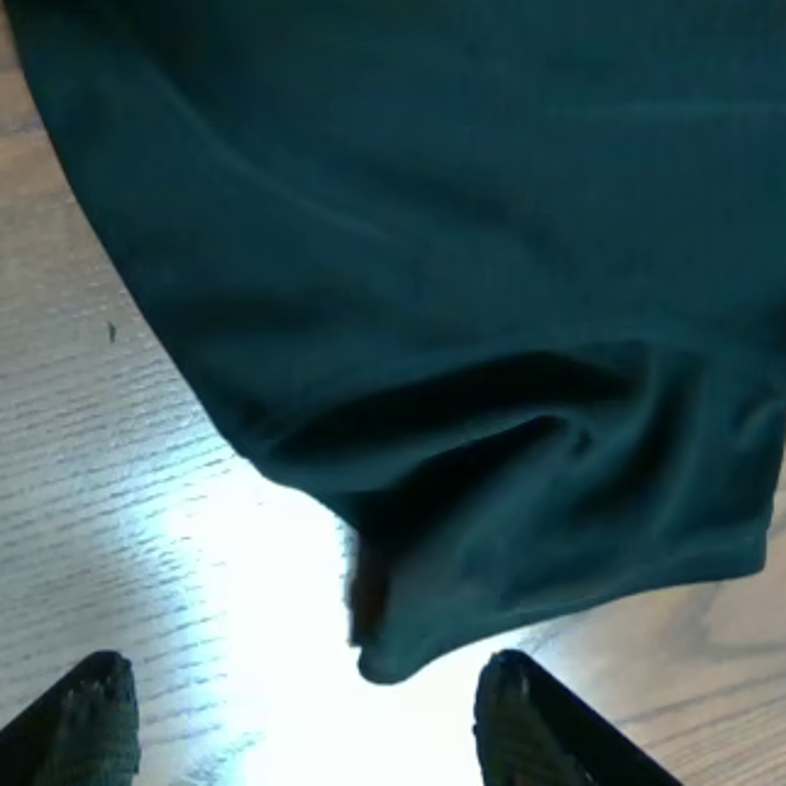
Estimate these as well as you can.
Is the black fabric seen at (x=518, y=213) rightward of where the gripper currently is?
yes
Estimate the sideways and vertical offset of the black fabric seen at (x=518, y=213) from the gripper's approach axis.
right by 6.2 cm and up by 2.1 cm
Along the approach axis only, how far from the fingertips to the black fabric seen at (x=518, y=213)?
~16.9 cm
